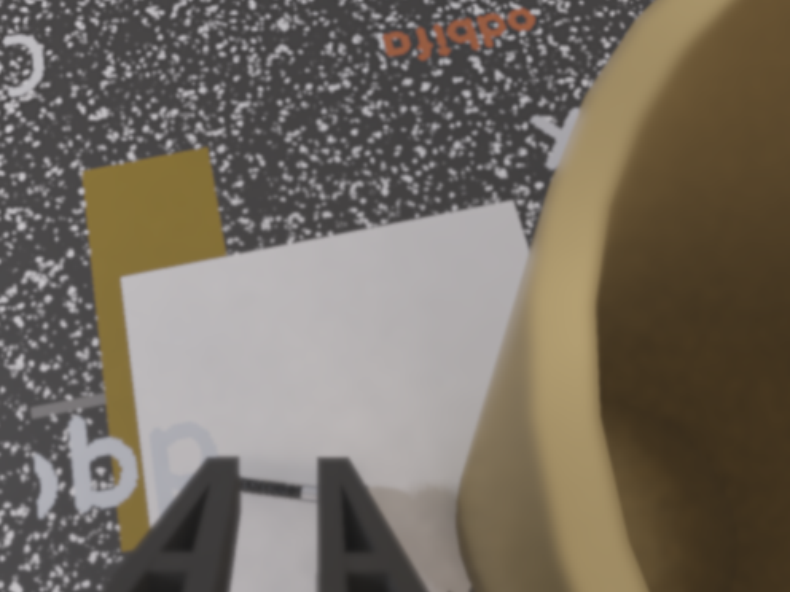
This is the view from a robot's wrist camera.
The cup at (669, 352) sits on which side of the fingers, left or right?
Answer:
right
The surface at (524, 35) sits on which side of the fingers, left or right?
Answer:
right
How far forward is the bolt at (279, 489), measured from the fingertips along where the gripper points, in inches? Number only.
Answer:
0.5
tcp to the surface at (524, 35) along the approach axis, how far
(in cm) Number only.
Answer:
7.8
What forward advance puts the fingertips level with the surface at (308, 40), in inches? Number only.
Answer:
3.1
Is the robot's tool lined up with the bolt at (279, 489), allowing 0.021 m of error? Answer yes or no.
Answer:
Yes.
